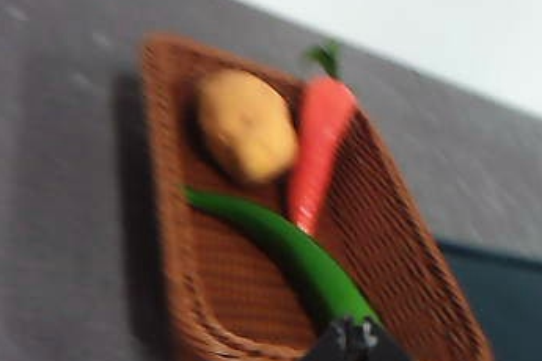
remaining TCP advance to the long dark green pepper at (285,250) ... 29.0 cm
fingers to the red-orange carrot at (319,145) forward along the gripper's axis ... 38.3 cm
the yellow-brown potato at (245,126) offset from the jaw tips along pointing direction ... 34.5 cm
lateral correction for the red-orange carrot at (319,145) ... Left
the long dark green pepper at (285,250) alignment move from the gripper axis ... Left 4.4 cm, down 11.5 cm
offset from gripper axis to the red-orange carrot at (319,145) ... Left 2.6 cm, down 7.4 cm
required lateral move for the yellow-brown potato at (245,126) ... Left
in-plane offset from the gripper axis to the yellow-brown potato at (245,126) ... Left 7.3 cm, down 5.0 cm
